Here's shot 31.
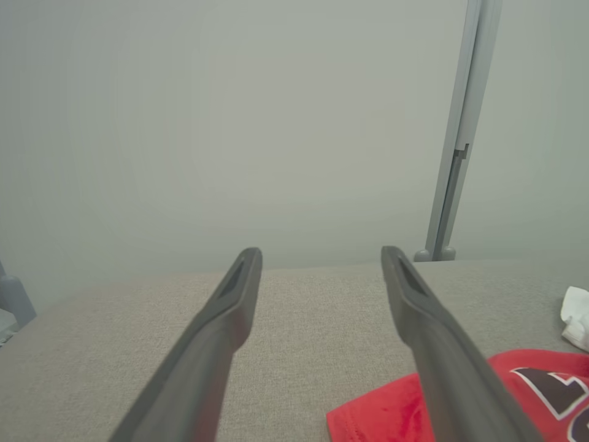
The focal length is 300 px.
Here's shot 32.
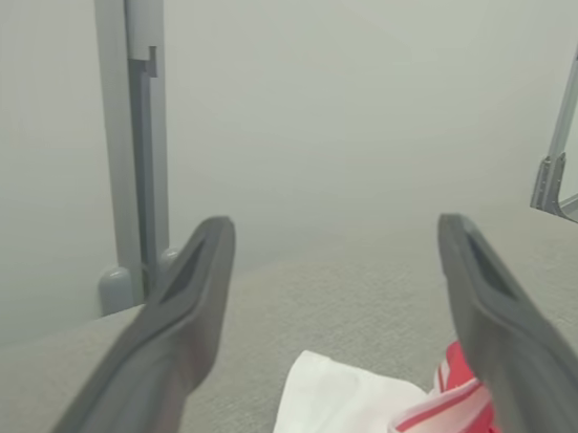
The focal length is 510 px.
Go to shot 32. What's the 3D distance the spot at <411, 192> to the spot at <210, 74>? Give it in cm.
The spot at <411, 192> and the spot at <210, 74> sit about 46.2 centimetres from each other.
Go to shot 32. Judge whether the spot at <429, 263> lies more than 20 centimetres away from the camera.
yes
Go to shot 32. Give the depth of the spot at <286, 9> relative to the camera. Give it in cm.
In camera coordinates, the spot at <286, 9> has a depth of 64.5 centimetres.
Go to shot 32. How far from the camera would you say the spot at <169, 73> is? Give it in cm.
The camera's distance to the spot at <169, 73> comes out to 59.9 centimetres.
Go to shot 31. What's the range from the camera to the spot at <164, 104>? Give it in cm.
In camera coordinates, the spot at <164, 104> has a depth of 58.0 centimetres.
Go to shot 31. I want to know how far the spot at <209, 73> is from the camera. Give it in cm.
The camera is separated from the spot at <209, 73> by 56.5 centimetres.
